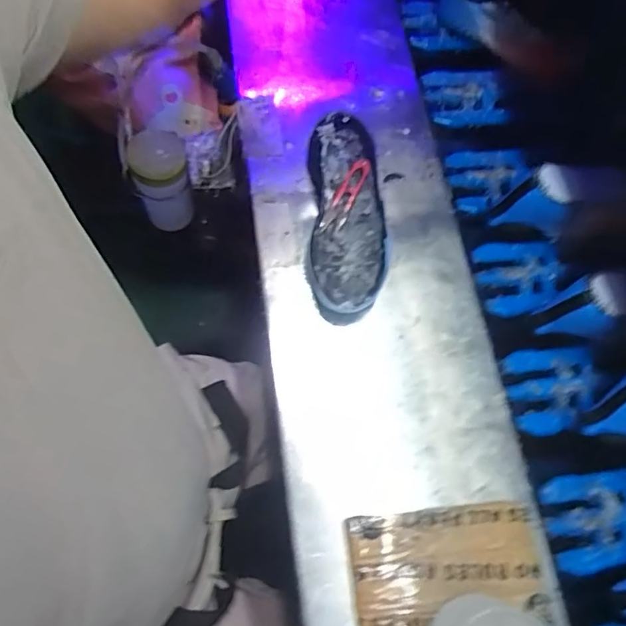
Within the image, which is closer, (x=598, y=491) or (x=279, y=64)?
(x=598, y=491)

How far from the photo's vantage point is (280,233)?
0.61 m

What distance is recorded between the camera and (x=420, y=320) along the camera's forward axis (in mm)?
580

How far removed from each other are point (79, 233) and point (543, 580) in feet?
1.65

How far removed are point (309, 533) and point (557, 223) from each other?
46.1 cm

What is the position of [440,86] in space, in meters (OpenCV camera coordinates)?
(0.186, -0.330, 0.759)

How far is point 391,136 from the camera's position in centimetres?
67.5

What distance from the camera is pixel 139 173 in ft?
2.20

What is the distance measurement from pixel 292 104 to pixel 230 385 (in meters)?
0.38

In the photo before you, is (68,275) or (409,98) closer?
(68,275)

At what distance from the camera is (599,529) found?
55.0cm

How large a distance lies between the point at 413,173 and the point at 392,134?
0.06 meters

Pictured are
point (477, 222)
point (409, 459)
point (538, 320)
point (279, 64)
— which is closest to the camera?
point (409, 459)

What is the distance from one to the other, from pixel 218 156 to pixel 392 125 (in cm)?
23.9

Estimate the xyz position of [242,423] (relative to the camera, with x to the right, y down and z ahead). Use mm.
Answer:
(-87, 135, 638)

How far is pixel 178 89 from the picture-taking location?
3.001 ft

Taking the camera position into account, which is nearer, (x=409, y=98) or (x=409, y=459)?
(x=409, y=459)

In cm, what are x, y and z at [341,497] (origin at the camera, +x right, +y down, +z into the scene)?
(2.8, 18.0, 51.0)

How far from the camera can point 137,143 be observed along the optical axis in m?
0.67

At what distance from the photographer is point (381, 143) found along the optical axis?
0.67 metres

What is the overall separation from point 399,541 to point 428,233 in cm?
34.2

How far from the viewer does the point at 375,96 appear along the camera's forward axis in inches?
27.62

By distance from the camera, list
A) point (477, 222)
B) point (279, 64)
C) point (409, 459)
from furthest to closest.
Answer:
point (477, 222) > point (279, 64) > point (409, 459)
